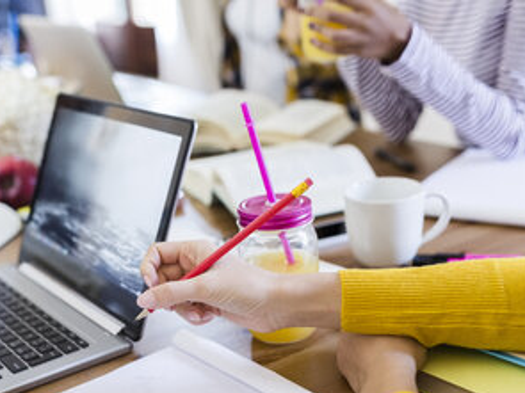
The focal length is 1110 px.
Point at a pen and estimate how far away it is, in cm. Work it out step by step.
Location: (241, 235)
Endpoints: (136, 319), (310, 180)
Size in the image = √((310 − 136)² + (319 − 180)²) = 223 px
Physical size ≈ 18.4 cm
Distance from the camera = focal length × physical size / size in the image = 1110 × 18.4 / 223 = 91.6 cm
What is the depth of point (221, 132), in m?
1.463
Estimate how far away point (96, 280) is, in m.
1.048
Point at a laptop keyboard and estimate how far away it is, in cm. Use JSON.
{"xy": [0, 326], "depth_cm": 104.5}
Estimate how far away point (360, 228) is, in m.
1.055
